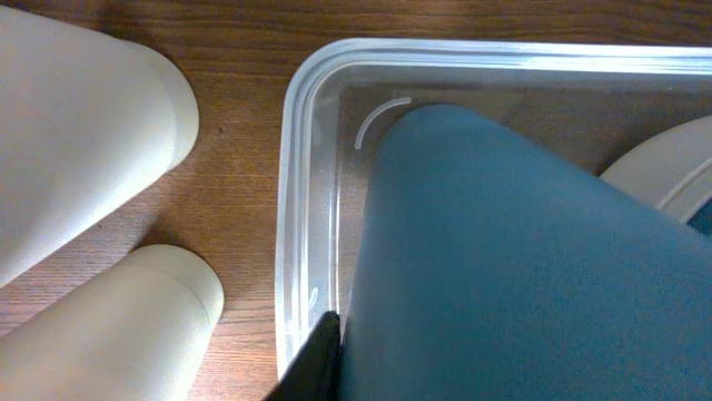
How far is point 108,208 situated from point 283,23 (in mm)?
116

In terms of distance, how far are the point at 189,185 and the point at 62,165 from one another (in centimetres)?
10.5

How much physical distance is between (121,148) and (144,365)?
0.283ft

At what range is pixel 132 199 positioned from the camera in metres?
0.21

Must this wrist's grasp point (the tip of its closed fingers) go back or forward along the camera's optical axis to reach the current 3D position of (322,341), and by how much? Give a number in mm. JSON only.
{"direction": "back", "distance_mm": 20}

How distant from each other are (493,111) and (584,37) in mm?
56

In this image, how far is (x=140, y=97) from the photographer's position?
0.14m

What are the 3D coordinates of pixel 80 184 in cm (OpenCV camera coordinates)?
(-8.6, -0.5, 11.1)

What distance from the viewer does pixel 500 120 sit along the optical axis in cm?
19.3

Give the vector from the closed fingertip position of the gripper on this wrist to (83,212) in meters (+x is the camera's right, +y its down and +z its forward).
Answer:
(-0.089, -0.030, 0.022)

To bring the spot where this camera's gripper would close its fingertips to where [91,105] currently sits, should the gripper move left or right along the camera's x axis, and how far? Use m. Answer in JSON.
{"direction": "left", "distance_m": 0.084}

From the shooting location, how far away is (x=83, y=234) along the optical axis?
0.712 ft

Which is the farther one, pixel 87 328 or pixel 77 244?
pixel 77 244

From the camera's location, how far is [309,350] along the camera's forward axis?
0.233 feet

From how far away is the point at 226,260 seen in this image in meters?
0.22

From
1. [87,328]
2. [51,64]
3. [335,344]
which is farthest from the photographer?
[87,328]

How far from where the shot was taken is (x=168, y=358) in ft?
0.52

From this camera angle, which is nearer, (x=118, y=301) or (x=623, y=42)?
(x=118, y=301)

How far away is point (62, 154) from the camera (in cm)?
10.3

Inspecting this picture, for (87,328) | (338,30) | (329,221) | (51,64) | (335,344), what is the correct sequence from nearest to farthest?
1. (335,344)
2. (51,64)
3. (87,328)
4. (338,30)
5. (329,221)

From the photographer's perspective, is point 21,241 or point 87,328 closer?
point 21,241

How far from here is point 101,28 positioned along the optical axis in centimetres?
18.0

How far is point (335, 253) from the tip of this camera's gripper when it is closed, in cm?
12.4

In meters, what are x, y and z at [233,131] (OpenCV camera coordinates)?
(-0.068, -0.038, 0.197)

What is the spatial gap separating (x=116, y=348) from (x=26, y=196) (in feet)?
0.25

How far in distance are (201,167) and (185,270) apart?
59 mm

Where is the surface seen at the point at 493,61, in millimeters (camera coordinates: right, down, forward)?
(68, -69, 178)
